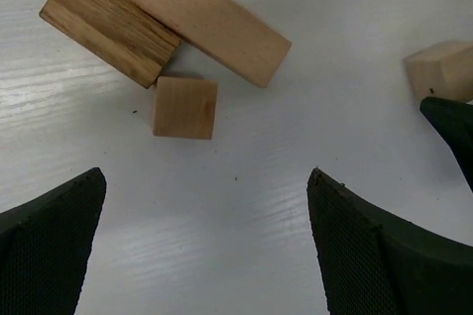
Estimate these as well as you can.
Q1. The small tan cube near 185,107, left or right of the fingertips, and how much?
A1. 0.011 m left

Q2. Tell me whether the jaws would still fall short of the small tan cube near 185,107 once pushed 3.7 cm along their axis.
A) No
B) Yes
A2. B)

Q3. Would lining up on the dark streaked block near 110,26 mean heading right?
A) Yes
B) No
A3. B)

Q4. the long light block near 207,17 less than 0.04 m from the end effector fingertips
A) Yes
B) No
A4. B)

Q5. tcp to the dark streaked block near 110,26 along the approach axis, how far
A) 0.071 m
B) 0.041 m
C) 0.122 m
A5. A)

